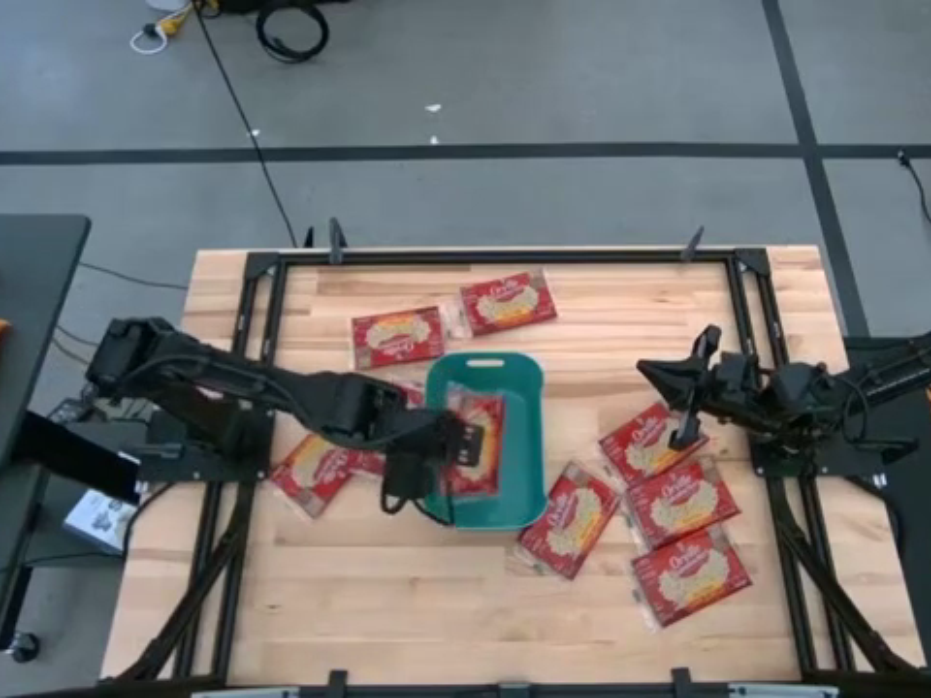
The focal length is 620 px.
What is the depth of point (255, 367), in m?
0.67
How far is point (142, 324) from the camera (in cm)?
69.3
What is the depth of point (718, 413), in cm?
83.2
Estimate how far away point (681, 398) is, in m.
0.81
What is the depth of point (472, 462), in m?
0.79
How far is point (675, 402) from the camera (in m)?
0.83
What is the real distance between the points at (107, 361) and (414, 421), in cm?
33.3
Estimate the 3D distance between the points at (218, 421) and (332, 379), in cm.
30.4
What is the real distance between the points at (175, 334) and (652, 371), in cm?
58.1
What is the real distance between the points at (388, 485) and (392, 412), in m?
0.15
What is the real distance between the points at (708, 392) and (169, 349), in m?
0.64
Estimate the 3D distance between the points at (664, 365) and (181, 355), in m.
0.59
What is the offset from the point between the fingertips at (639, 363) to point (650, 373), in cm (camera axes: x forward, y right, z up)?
-1.1, 1.3, -1.3
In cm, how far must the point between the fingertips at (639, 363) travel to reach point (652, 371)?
2.3
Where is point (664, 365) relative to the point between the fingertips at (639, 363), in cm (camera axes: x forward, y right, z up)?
-0.9, 3.2, -0.2
